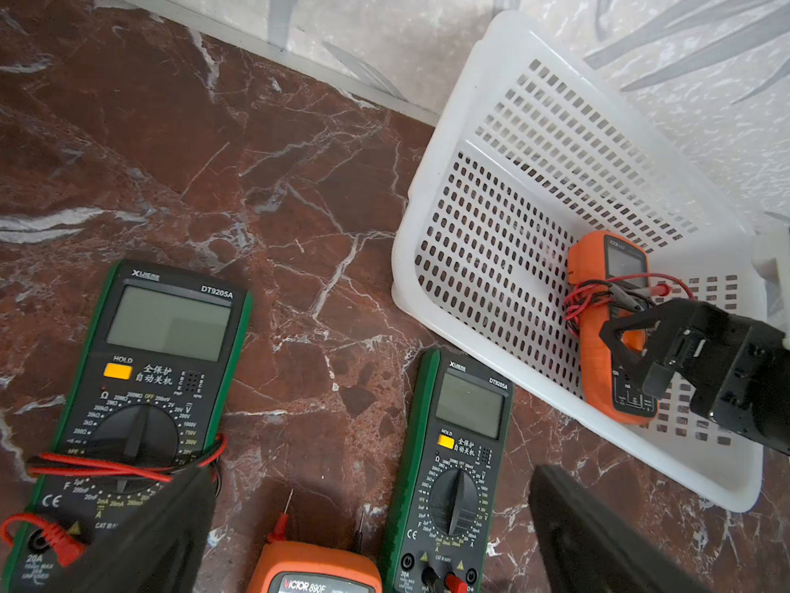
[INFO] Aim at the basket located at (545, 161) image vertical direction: Up.
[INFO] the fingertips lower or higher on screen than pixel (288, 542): Higher.
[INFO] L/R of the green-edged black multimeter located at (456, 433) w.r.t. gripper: Right.
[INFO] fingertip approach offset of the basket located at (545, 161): 0.31 m.
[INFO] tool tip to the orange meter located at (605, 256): 0.35 m.
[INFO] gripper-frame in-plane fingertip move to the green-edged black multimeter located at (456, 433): Right: 0.07 m, down: 0.12 m.
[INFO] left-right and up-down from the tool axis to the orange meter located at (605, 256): Right: 0.24 m, down: 0.03 m.
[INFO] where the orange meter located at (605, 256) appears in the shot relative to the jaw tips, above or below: Above.
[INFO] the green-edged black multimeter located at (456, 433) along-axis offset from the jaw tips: 0.13 m.
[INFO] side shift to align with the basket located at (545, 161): Right: 0.19 m.
